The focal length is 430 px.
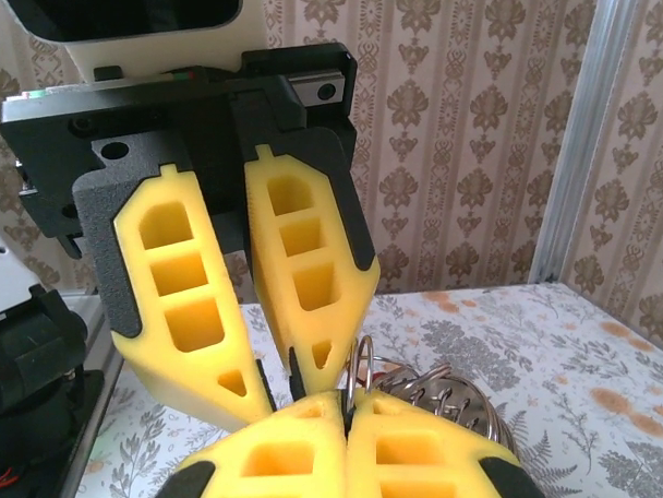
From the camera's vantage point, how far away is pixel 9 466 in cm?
35.1

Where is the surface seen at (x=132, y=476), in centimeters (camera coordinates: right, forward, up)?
(-17.1, 36.6, -19.6)

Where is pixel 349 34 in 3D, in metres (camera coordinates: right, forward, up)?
(0.026, 0.604, 0.306)

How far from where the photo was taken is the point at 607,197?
0.70m

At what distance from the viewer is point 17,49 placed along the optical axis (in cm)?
53.2

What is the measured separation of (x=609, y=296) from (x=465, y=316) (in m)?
0.28

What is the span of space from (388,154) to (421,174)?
69 millimetres

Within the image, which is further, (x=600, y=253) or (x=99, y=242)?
(x=600, y=253)

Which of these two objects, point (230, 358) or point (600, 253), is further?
point (600, 253)

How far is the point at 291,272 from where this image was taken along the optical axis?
10.1 cm

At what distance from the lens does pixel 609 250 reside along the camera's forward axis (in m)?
0.70

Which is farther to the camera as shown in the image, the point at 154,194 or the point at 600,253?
the point at 600,253

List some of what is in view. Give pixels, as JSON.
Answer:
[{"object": "thin steel ring", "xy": [353, 366]}]

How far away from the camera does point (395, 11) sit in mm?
604

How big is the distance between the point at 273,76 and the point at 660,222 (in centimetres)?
70.4

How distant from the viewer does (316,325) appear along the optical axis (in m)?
0.10

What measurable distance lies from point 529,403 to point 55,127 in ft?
1.66

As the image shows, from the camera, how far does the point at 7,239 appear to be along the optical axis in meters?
0.61
